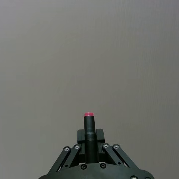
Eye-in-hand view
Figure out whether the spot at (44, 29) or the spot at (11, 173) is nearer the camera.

spot at (44, 29)

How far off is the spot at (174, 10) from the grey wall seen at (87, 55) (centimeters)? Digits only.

17.5

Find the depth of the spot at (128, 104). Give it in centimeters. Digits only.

29.1

